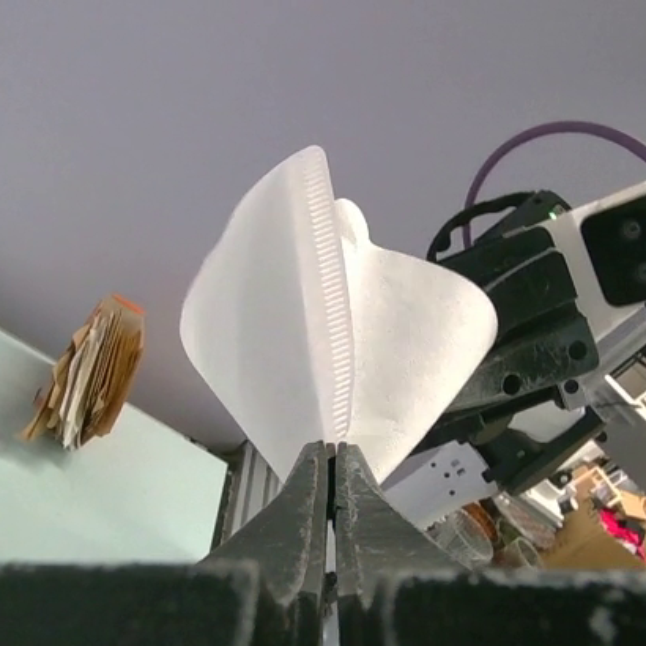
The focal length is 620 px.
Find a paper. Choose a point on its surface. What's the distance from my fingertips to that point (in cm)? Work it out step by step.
Where the fingertips would meet: at (333, 454), depth ≈ 14.9 cm
Paper: at (81, 400), depth ≈ 66.7 cm
Forward = object depth − fingertip depth = 66.7 − 14.9 = 51.8 cm
Right of the fingertips ≈ -28.1 cm
Down from the fingertips ≈ 0.4 cm
Distance = √(forward² + right² + down²) = √(51.8² + (-28.1)² + 0.4²) = 58.9 cm
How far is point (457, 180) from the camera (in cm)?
76.0
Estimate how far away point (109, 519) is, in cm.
69.1
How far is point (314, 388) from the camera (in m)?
0.160
